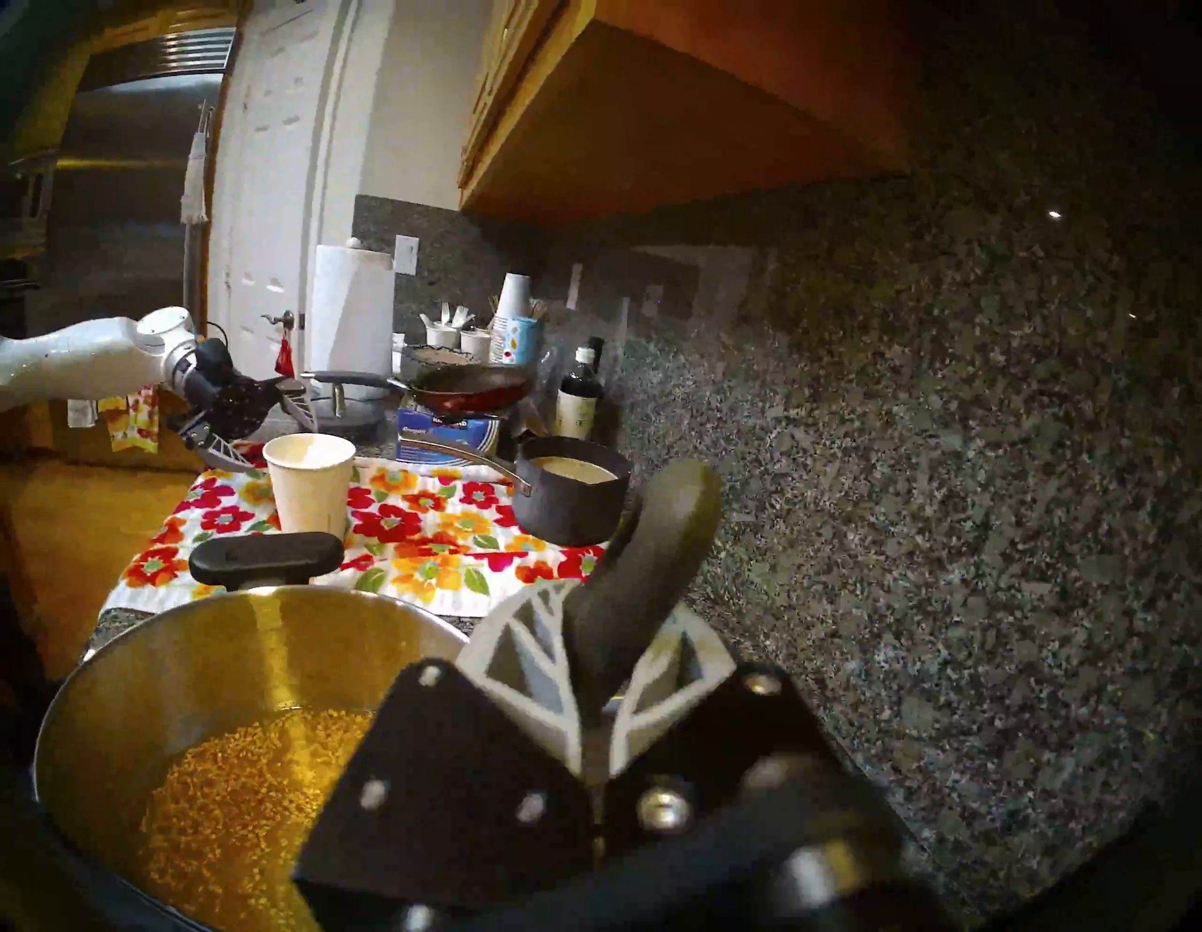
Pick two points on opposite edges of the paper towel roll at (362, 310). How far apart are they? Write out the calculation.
True size ≈ 15.6 cm
Opposite edges: (310, 309), (392, 311)
Apparent size = √((392 - 310)² + (311 - 309)²) = 82 px
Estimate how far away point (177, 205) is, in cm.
152.7
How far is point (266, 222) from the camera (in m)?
1.447
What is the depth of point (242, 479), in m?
0.537
